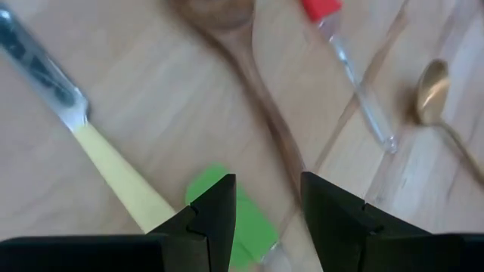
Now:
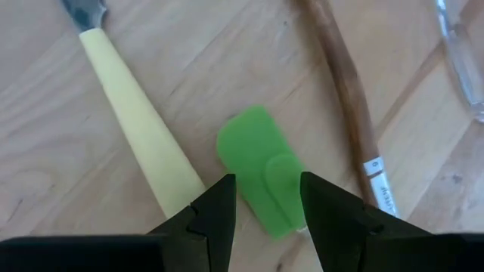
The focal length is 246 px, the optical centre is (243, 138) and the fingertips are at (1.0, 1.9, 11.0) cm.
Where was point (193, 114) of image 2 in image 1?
[167, 172]
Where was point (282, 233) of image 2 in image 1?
[244, 265]
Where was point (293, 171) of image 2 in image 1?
[250, 214]
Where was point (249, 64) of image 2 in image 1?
[208, 130]
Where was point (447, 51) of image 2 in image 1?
[360, 101]
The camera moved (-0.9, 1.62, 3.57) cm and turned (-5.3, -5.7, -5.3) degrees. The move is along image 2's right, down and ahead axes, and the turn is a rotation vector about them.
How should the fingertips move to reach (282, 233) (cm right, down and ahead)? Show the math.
In image 1: (244, 265)
Lens distortion: small
Corrected for the turn = (244, 265) rotated by (5.3, 5.7, 5.3) degrees = (258, 238)
Disparity in x = 258 − 282 = -24 px
Pixels from centre = 258 − 243 = 15 px
Depth = (focal length × move right − pixels from centre × move ahead) ÷ disparity = (246 × (-0.9) − 15 × 3.57) ÷ (-24) = (-221.4 − 53.55) ÷ (-24) = -274.95 ÷ (-24) = 11.5 cm
Right of the camera = (x − centre x) × depth ÷ focal length = (282 − 243) × 11.5 ÷ 246 = 1.8 cm
Down from the camera = (y − centre y) × depth ÷ focal length = (233 − 138) × 11.5 ÷ 246 = 4.4 cm
Offset = (right, down, depth) − fingertips = (1.8, 4.4, 11.5) − (1.0, 1.9, 11.0) = (0.8, 2.5, 0.5) cm
Between the fingers? no
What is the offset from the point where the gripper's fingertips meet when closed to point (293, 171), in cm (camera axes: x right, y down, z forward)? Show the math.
In image 1: (250, 214)
Lens distortion: small
Corrected for the turn = (250, 214) rotated by (5.3, 5.7, 5.3) degrees = (268, 192)
Disparity in x = 268 − 293 = -25 px
Pixels from centre = 268 − 243 = 25 px
Depth = (focal length × move right − pixels from centre × move ahead) ÷ disparity = (246 × (-0.9) − 25 × 3.57) ÷ (-25) = (-221.4 − 89.25) ÷ (-25) = -310.65 ÷ (-25) = 12.4 cm
Right of the camera = (x − centre x) × depth ÷ focal length = (293 − 243) × 12.4 ÷ 246 = 2.5 cm
Down from the camera = (y − centre y) × depth ÷ focal length = (171 − 138) × 12.4 ÷ 246 = 1.7 cm
Offset = (right, down, depth) − fingertips = (2.5, 1.7, 12.4) − (1.0, 1.9, 11.0) = (1.5, -0.2, 1.4) cm
Between the fingers? maybe
